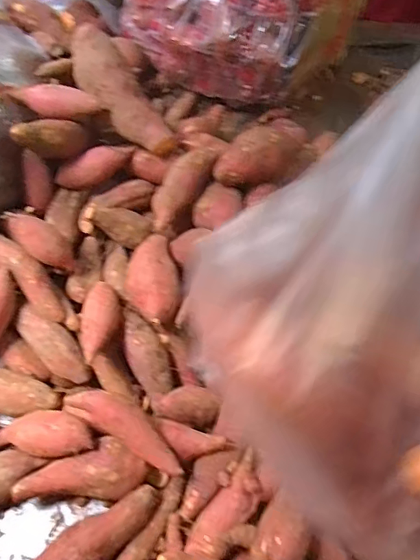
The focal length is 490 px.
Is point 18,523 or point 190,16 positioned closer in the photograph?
point 18,523

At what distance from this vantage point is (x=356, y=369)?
0.878ft

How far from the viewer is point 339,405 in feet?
0.903

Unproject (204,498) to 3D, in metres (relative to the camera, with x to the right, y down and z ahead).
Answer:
(-0.007, 0.254, 0.585)

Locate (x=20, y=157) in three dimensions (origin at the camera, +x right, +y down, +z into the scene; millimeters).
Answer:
(-287, -186, 731)

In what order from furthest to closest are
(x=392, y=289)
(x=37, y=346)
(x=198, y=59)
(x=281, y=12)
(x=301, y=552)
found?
(x=198, y=59) → (x=281, y=12) → (x=37, y=346) → (x=301, y=552) → (x=392, y=289)

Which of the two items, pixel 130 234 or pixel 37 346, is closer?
pixel 37 346

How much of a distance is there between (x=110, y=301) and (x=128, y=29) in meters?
0.701

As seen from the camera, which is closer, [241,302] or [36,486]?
[241,302]

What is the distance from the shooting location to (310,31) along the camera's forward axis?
35.74 inches

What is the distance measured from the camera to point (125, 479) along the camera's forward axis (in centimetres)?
57.8

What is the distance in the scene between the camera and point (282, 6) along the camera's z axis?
87.1 centimetres

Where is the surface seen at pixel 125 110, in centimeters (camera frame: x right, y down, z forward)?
(-12.8, -25.5, 72.7)

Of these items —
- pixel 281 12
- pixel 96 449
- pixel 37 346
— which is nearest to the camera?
pixel 96 449

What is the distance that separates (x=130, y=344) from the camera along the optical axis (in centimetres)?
66.0

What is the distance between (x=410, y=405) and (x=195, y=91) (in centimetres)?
92.4

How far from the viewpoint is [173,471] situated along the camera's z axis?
57.5 cm

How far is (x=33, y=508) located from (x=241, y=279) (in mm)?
473

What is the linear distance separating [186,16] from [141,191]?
0.378 m

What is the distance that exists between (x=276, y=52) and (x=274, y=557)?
0.800 m

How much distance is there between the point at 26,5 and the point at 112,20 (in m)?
0.278

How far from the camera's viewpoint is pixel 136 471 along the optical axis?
0.586 m

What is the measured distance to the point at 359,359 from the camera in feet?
0.873
